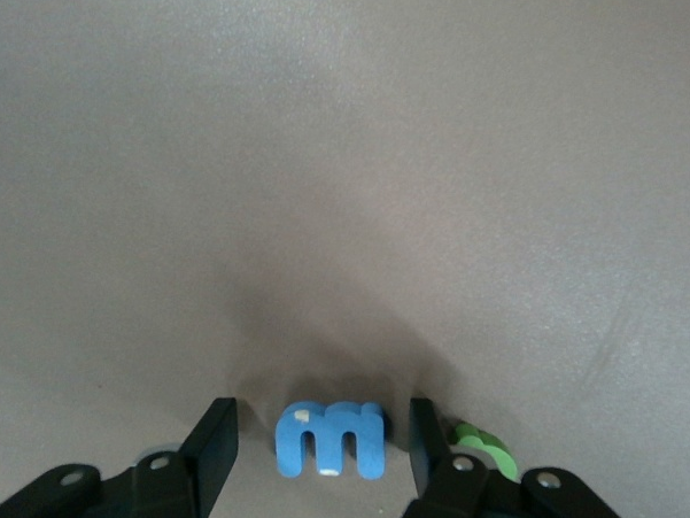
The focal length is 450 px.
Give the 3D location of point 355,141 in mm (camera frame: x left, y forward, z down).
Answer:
(-3, 141, -37)

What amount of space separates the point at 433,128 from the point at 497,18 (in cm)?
3.7

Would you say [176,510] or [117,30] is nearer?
[176,510]

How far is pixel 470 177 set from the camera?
0.139 metres

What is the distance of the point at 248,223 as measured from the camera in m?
0.147

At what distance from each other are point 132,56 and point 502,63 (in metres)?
0.117

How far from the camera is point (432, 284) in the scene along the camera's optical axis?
144 mm

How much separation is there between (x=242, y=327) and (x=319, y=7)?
0.105m

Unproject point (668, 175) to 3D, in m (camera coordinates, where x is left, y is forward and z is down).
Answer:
(-0.099, 0.134, -0.026)

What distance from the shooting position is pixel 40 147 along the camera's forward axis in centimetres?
15.0

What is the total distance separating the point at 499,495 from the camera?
0.349ft

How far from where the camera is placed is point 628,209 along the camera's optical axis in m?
0.136

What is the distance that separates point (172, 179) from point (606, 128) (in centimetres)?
13.8

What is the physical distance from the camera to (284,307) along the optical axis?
0.489ft

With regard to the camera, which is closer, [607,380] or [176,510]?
[176,510]

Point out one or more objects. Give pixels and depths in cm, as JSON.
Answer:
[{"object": "green letter", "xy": [485, 446], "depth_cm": 13.9}]

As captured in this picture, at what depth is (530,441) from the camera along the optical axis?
14.7cm
